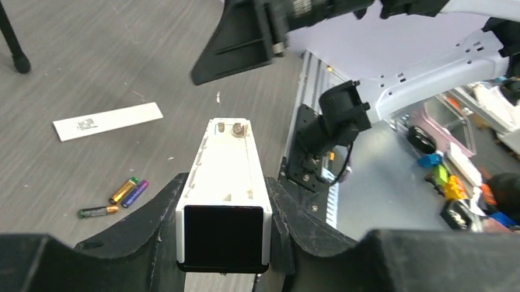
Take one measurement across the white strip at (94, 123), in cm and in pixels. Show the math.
Physical size ≈ 15.1 cm
Opposite edges: (57, 131), (160, 111)
Apparent size = sqrt((160 - 57)^2 + (131 - 111)^2) = 105 px
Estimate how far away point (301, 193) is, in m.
0.579
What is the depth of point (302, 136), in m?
0.627
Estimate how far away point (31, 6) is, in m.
0.500
